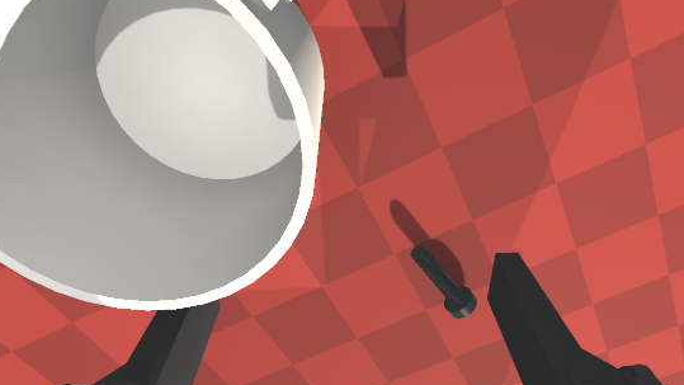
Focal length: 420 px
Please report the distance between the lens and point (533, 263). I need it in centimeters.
Its depth is about 20.3 centimetres.
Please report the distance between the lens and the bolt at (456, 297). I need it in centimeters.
Its depth is about 19.8 centimetres.
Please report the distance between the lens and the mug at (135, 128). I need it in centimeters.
Its depth is about 16.7 centimetres.
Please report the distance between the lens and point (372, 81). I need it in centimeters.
Its depth is about 16.4 centimetres.
